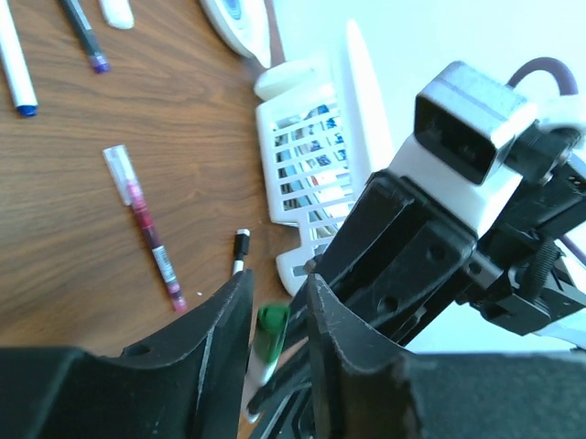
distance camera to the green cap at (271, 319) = 137 millimetres
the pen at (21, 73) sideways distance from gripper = 153 millimetres to the left
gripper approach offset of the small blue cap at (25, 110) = 108 millimetres
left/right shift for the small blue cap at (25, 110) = 152 millimetres to the left
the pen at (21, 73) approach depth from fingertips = 123 millimetres
